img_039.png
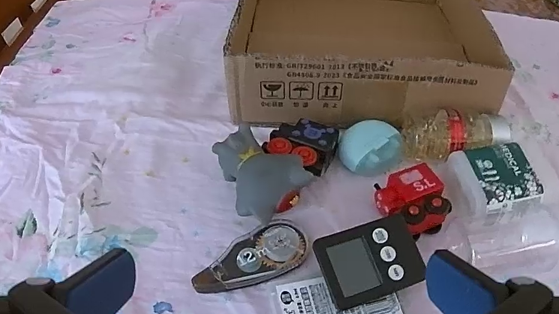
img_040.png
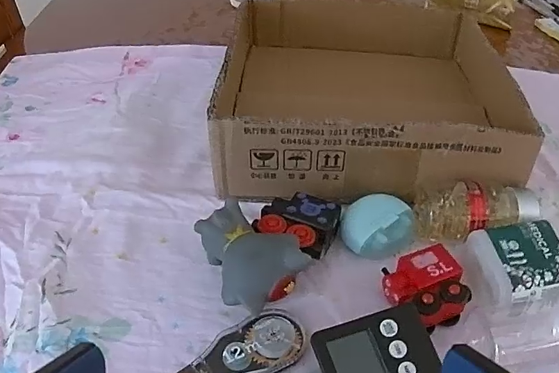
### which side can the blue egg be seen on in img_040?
Right.

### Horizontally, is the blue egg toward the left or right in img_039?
Right.

